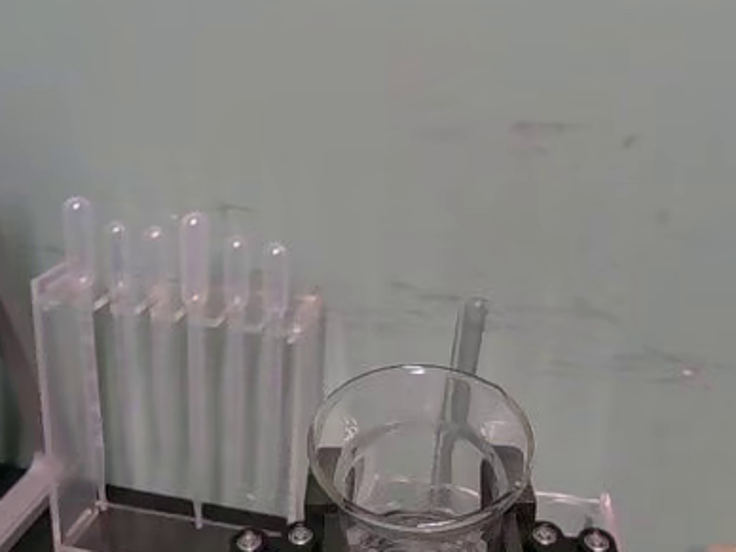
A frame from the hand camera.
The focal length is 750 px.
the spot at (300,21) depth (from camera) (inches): 15.8
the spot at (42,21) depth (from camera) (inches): 17.0
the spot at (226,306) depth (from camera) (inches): 16.0
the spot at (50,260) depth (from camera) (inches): 19.5
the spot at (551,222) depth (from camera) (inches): 16.3
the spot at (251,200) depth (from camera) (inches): 17.6
